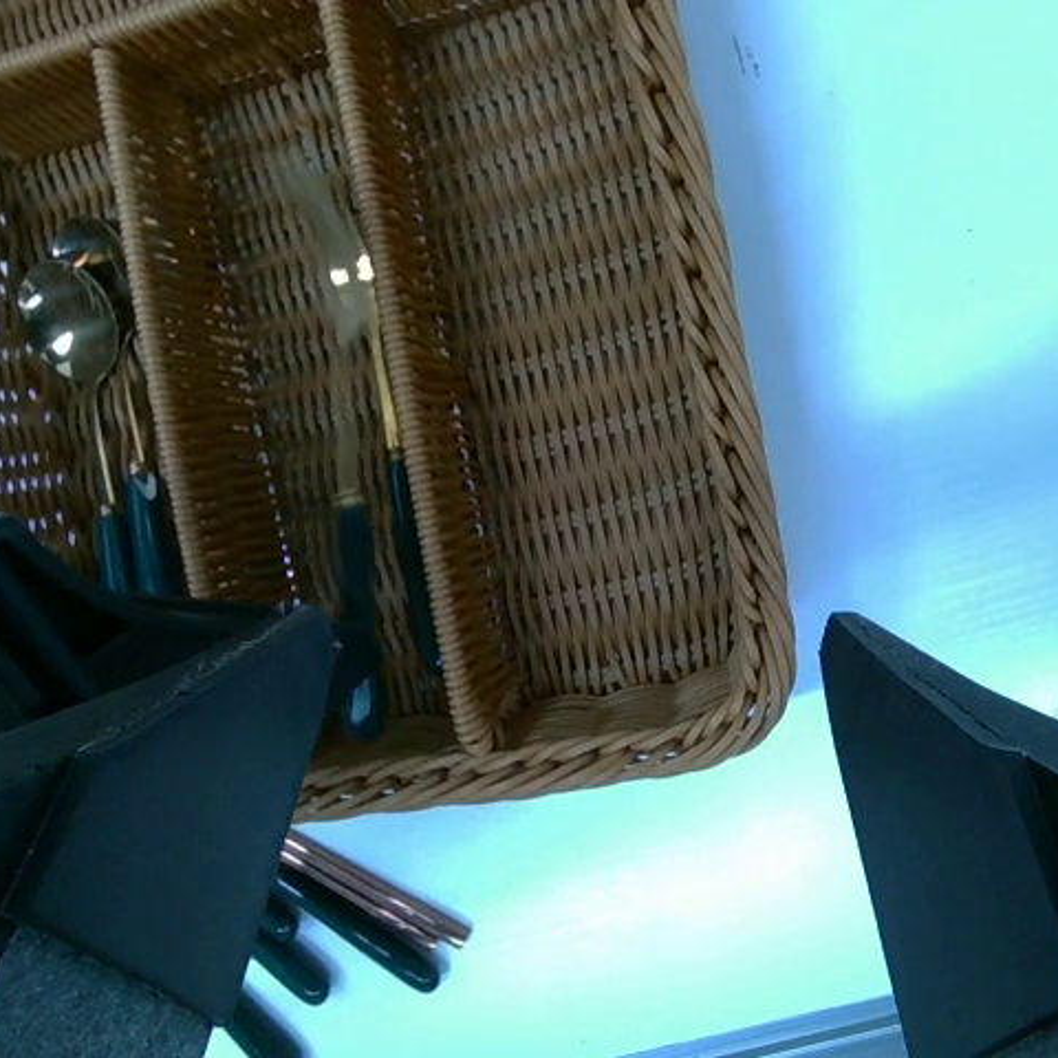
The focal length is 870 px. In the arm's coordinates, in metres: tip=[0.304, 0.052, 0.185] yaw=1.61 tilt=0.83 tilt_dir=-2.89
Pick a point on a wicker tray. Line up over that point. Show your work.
Wicker tray: at (514, 153)
Where the gripper would land: (697, 549)
Offset right in the image ≈ -0.066 m
Offset up in the image ≈ 0.141 m
Image right, in the arm's axes = (cos(yaw), sin(yaw)) = (cos(1.61), sin(1.61)) = (-0.039, 0.999)
Image up, in the arm's axes = (-sin(yaw), cos(yaw)) = (-0.999, -0.039)
Move = offset right × image right + offset up × image up = -0.066 × (-0.039, 0.999) + 0.141 × (-0.999, -0.039) = (-0.138, -0.071) m
Target = tip + move = (0.304, 0.052) + (-0.138, -0.071) = (0.166, -0.019) m
Length of the move = √((-0.138)² + (-0.071)²) = 0.155 m
Lined up already (within 0.02 m)? 0.155 ≥ 0.02, so no
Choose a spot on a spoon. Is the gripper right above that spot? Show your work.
Spoon: at (65, 307)
Where the gripper would land: (697, 549)
Offset right in the image ≈ -0.239 m
Offset up in the image ≈ 0.089 m
Image right, in the arm's axes = (cos(yaw), sin(yaw)) = (cos(1.61), sin(1.61)) = (-0.039, 0.999)
Image up, in the arm's axes = (-sin(yaw), cos(yaw)) = (-0.999, -0.039)
Move = offset right × image right + offset up × image up = -0.239 × (-0.039, 0.999) + 0.089 × (-0.999, -0.039) = (-0.080, -0.242) m
Target = tip + move = (0.304, 0.052) + (-0.080, -0.242) = (0.224, -0.190) m
Length of the move = √((-0.080)² + (-0.242)²) = 0.255 m
Lined up (within 0.02 m)? 0.255 ≥ 0.02, so no
